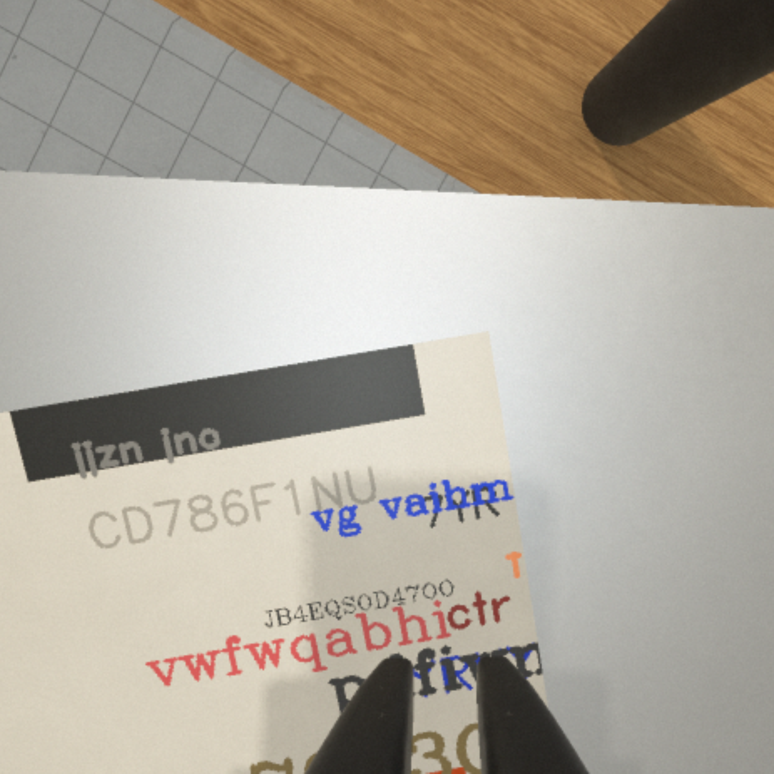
Query: Which way must you shift to be aligned with point 343,388: left or right?
Result: Left.
Query: How far across, left or right, is point 666,599 from the jaws?
Result: Right 0.049 m.
Query: In gripper coordinates, how is point 500,361 offset from the fingertips?
Result: Right 0.012 m / up 0.043 m / forward 0.048 m.
